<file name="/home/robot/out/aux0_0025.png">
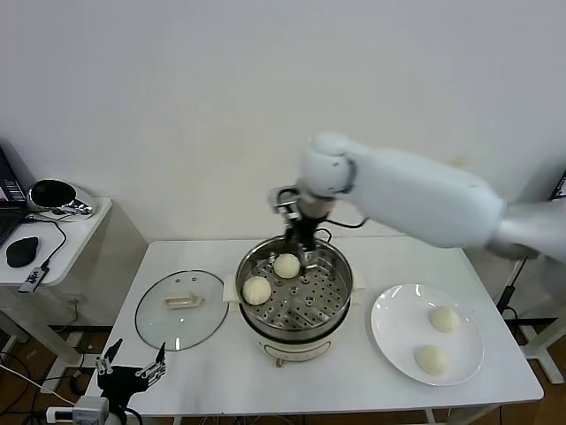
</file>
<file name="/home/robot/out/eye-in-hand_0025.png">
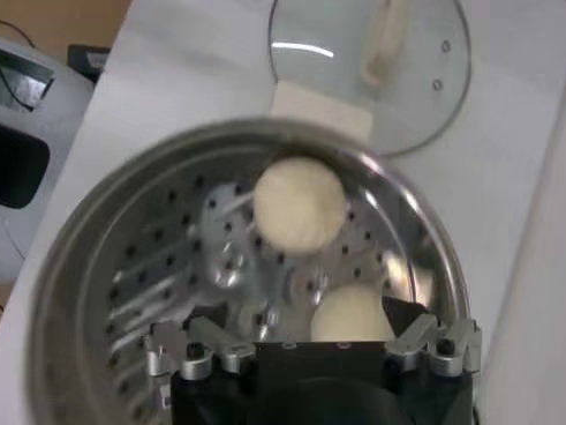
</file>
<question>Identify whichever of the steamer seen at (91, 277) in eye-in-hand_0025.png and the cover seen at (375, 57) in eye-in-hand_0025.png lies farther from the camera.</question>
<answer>cover</answer>
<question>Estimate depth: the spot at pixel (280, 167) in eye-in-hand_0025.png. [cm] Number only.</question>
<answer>29.3</answer>
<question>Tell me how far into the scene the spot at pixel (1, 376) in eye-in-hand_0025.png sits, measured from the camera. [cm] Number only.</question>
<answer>42.2</answer>
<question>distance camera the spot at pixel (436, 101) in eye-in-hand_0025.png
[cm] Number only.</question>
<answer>51.8</answer>
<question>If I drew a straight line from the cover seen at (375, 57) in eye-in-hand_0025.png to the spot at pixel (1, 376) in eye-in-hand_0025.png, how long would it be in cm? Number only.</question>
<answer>56.6</answer>
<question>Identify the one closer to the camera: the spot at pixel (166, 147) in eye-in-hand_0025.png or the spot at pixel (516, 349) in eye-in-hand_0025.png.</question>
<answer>spot at pixel (166, 147) in eye-in-hand_0025.png</answer>
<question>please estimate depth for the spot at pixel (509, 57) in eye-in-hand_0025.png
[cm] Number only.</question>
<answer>54.1</answer>
